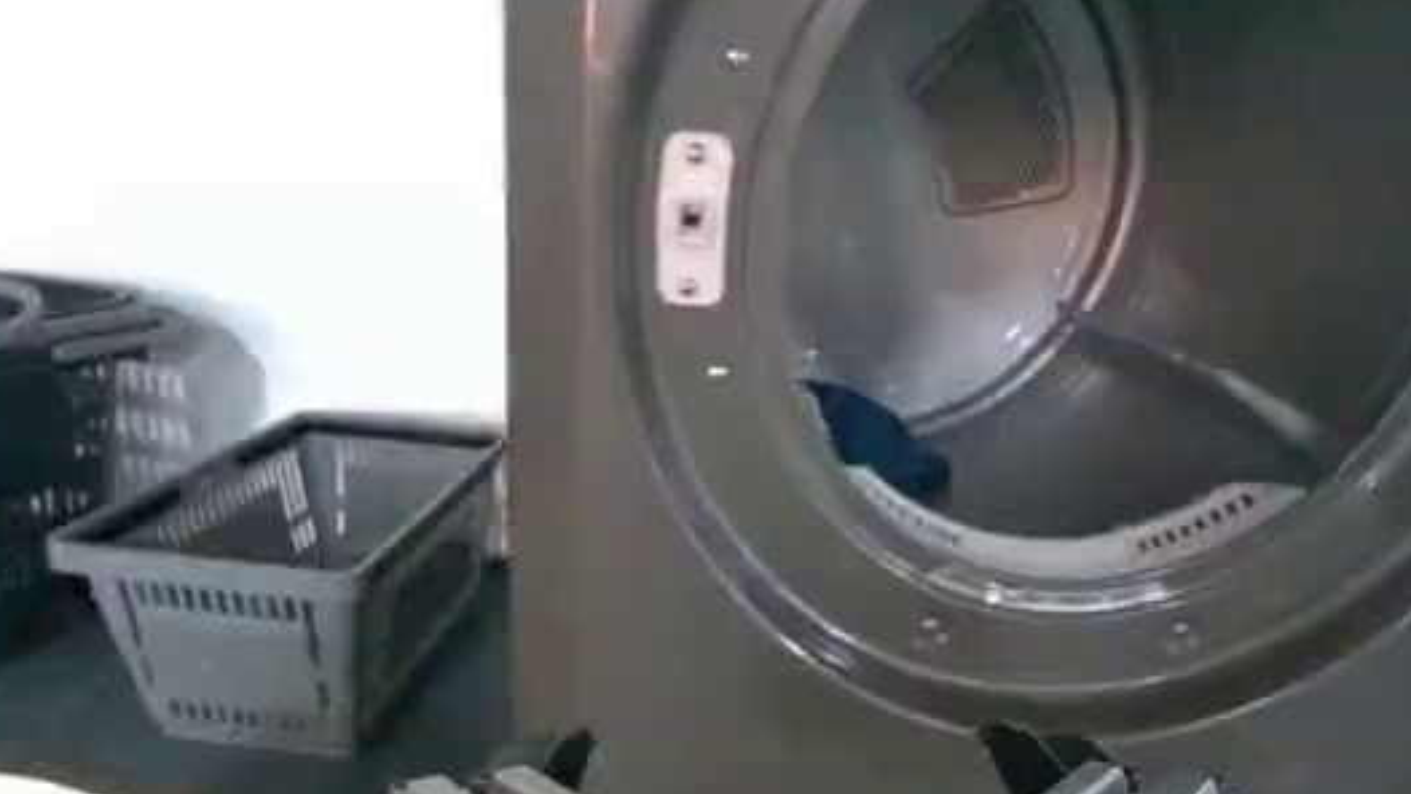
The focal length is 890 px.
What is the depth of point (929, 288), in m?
0.094
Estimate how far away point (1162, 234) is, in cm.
8.5
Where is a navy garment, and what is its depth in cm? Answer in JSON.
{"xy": [878, 446], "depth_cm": 8.5}
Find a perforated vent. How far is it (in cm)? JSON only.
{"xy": [991, 87], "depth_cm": 8.7}
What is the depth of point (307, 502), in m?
0.094
